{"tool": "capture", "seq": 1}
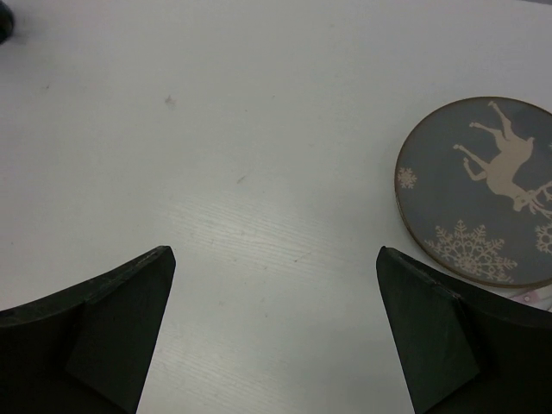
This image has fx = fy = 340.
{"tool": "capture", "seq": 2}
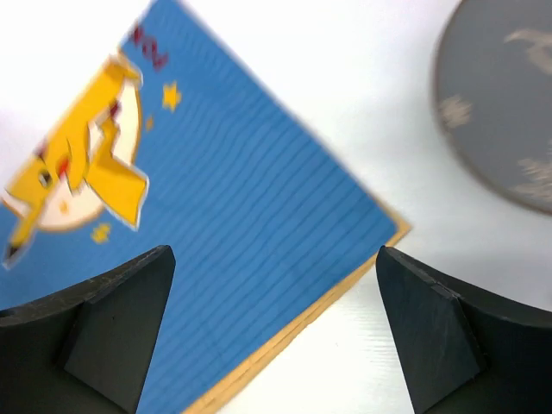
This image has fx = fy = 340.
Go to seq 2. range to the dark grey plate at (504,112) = 259 mm.
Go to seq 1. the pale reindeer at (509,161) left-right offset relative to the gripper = Right: 264 mm.
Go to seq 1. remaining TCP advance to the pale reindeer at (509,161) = 204 mm.
